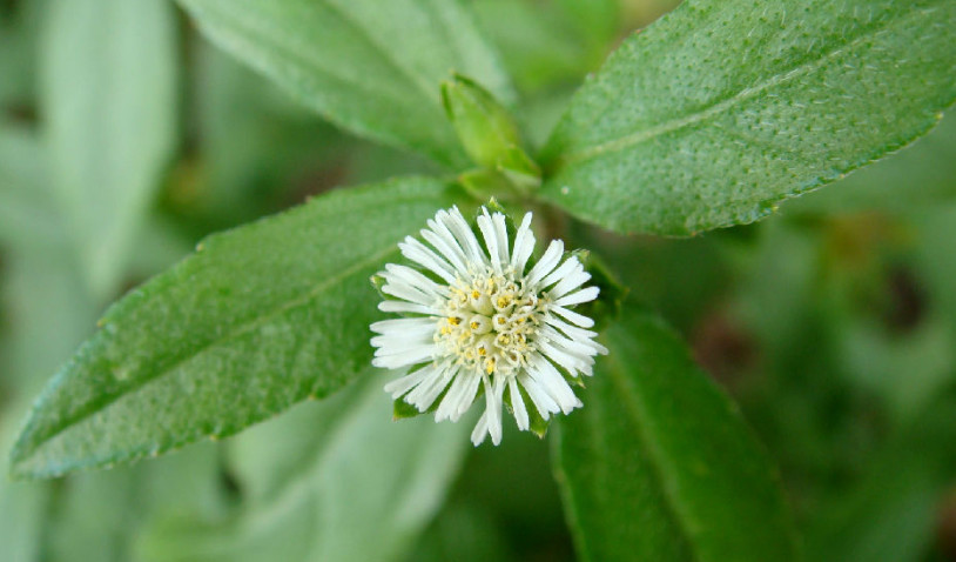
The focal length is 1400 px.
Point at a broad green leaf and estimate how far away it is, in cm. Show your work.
Position in the image: (227, 333)
Edges: (15, 470), (449, 195)
Span in the image = √((449 − 15)² + (470 − 195)²) = 514 px
Actual span ≈ 2.2 cm
Depth = focal length × actual span / span in the image = 1400 × 2.2 / 514 = 6.0 cm
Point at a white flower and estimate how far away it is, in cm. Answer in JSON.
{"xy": [486, 322], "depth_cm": 5.8}
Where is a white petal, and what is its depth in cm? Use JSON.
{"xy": [495, 408], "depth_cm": 5.5}
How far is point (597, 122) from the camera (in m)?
0.059
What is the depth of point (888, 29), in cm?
5.2
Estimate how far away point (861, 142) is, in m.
0.053
